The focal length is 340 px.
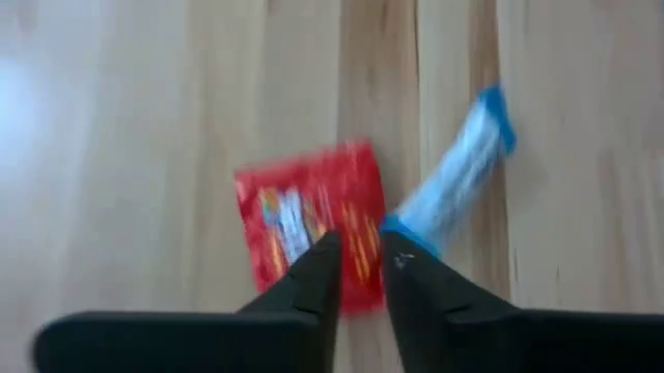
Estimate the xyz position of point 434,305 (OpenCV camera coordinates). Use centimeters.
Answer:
(1.9, 2.2, 6.2)

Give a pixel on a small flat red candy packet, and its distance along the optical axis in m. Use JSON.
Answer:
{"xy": [312, 220], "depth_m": 0.159}

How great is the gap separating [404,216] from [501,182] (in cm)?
5.8

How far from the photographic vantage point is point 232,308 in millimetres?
163

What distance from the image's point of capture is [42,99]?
18.2 cm

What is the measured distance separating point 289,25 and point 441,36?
0.084 m

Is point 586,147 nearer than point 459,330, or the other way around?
point 459,330

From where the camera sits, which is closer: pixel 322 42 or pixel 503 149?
pixel 503 149

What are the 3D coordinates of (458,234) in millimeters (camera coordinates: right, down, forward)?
(62, 23, 167)

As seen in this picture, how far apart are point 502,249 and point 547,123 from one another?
0.071 meters

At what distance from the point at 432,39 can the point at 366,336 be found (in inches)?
6.28

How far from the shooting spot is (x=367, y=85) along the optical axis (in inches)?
7.12

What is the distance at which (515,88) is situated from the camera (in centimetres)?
18.0

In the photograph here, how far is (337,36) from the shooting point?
0.186 metres

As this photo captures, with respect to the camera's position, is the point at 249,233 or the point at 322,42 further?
the point at 322,42

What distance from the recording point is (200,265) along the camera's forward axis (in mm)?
166

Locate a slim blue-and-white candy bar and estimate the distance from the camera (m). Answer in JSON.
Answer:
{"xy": [448, 175], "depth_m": 0.150}

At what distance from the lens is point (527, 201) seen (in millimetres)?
170

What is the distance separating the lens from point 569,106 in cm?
17.8
